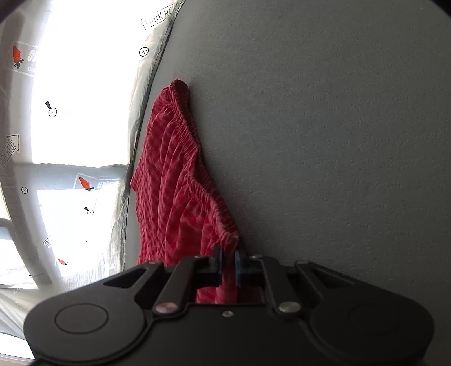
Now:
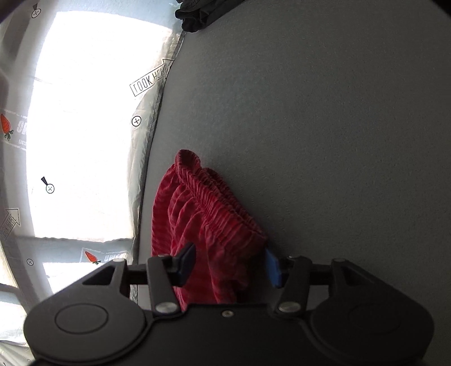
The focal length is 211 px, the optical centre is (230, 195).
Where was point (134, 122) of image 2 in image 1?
[142, 53]
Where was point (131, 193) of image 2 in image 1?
[131, 119]
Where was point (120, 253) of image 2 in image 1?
[113, 180]
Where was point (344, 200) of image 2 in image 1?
[315, 68]
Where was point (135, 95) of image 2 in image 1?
[145, 28]
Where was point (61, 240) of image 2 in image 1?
[58, 165]
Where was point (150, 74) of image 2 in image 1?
[162, 10]
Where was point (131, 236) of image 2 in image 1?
[126, 163]
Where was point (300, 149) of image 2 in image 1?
[281, 39]
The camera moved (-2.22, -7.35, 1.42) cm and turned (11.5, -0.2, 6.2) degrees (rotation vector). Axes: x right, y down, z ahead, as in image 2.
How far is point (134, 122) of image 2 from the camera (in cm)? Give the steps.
Same point in image 1: (142, 53)
Lens distortion: too large to triangulate
Depth by eye ≈ 50.0 cm
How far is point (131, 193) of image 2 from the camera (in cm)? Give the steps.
Same point in image 1: (131, 119)
Lens distortion: too large to triangulate
Depth by eye ≈ 56.3 cm
